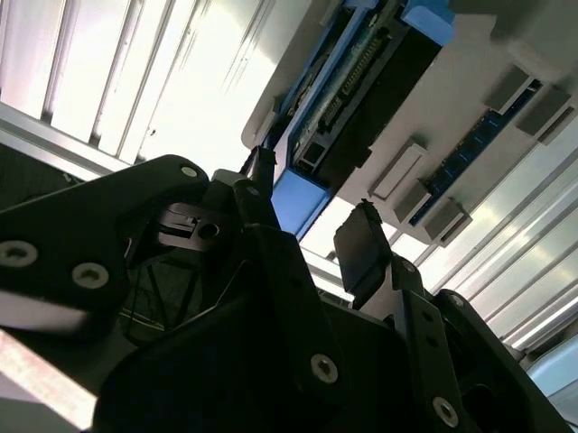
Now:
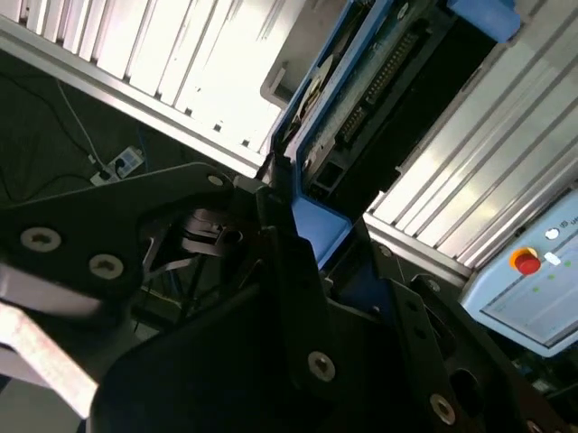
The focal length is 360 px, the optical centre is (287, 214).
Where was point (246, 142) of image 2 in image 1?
hidden
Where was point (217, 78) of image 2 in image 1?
[177, 118]
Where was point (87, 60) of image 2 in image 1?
out of view
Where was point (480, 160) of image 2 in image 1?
[548, 224]
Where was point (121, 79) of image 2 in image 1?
[38, 120]
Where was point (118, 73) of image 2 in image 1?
[33, 111]
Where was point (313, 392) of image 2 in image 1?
on the gripper
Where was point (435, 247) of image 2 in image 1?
hidden
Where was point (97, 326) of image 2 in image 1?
on the gripper
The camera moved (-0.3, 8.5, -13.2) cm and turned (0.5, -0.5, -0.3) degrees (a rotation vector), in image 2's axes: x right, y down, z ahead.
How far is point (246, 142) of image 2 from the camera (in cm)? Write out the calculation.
Same point in image 1: hidden, so can't triangulate
Estimated depth ≈ 46.4 cm
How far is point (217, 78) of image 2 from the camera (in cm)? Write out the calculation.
Same point in image 1: (177, 118)
Lens distortion: small
Corrected for the turn = (177, 118) rotated by (-0.5, 0.5, 0.3) degrees = (181, 121)
Shift in y = 121 - 78 = 43 px
Pixels from centre = 121 - 214 = -93 px
Depth = (focal length × move down - pixels from centre × move ahead) / shift = (360 × 8.5 - (-93) × (-13.2)) / 43 = (3060 - 1227.6) / 43 = 1832.4 / 43 = 42.6 cm
